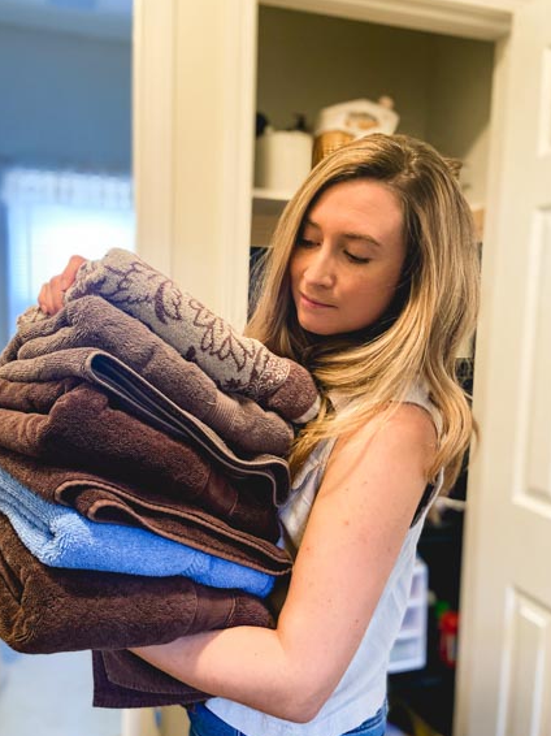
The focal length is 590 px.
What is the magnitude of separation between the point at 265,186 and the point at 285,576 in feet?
2.52

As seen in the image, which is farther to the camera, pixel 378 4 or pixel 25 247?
pixel 378 4

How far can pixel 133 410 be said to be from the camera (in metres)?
0.44

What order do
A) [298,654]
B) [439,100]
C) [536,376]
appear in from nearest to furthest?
[298,654], [536,376], [439,100]

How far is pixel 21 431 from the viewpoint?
1.44 feet

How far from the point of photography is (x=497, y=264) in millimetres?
1048

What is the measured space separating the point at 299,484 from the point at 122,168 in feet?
2.34

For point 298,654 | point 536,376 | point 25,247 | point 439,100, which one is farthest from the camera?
point 439,100

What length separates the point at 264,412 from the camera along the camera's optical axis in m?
0.49

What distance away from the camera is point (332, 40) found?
1389mm

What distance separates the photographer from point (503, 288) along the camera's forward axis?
1.06 metres

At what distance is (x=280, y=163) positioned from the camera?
41.7 inches

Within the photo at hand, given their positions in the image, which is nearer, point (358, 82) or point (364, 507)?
point (364, 507)

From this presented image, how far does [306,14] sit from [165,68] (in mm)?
589

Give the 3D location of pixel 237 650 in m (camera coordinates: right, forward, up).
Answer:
(-0.03, 0.47, -0.23)

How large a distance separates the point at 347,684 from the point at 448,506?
0.98 m

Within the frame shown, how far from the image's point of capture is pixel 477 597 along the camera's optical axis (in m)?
1.22

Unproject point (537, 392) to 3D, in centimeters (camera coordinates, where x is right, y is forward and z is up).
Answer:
(45, 103, -4)

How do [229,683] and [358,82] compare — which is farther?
[358,82]

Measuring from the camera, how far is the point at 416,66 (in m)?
1.37

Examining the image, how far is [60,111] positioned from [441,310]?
28.1 inches

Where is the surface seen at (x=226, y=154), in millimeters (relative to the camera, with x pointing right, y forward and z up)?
(-82, 997, 358)

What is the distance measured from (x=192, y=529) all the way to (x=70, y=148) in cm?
74
